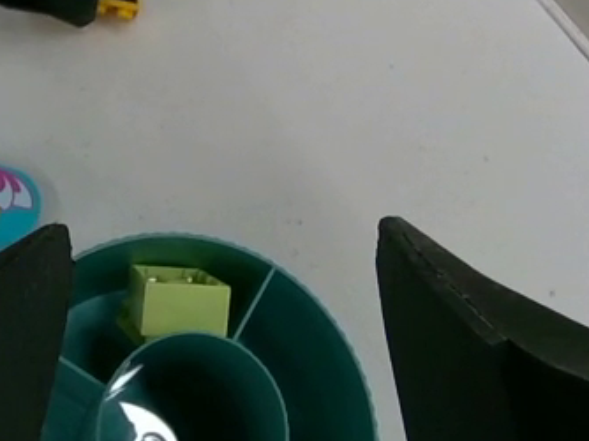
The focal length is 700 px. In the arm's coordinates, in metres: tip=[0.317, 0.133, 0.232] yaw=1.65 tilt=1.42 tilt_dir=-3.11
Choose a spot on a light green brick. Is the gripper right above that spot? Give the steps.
Light green brick: pixel (177, 298)
Where the gripper would land: (147, 346)
Gap right in the picture ≈ 0.013 m
Gap up in the picture ≈ 0.023 m
Picture right, in the arm's axes = (cos(yaw), sin(yaw)) = (cos(1.65), sin(1.65)) = (-0.079, 0.997)
Picture up, in the arm's axes = (-sin(yaw), cos(yaw)) = (-0.997, -0.079)
Move = gap right × picture right + gap up × picture up = 0.013 × (-0.079, 0.997) + 0.023 × (-0.997, -0.079) = (-0.024, 0.011) m
New position = tip + move = (0.317, 0.133) + (-0.024, 0.011) = (0.293, 0.144) m
Length of the move = √((-0.024)² + 0.011²) = 0.026 m
Lined up (within 0.02 m)? 0.026 ≥ 0.02, so no
